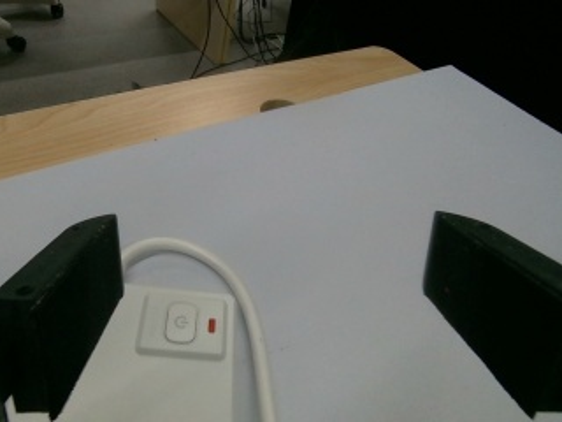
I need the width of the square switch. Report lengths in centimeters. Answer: 3.8 cm
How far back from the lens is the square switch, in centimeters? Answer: 16.8 cm
